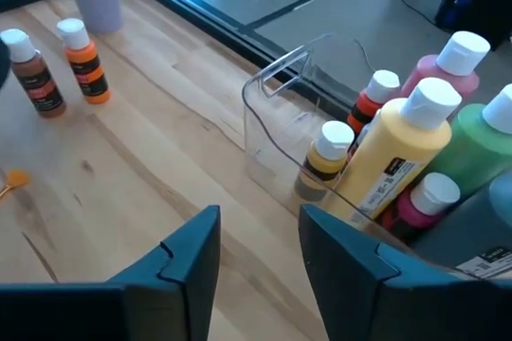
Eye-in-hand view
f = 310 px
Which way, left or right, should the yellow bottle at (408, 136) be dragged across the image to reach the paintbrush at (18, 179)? Left.
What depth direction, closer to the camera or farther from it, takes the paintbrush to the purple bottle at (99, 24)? Farther.
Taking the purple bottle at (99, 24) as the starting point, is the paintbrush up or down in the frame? Down.
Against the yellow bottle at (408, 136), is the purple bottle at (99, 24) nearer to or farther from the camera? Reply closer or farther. Farther.
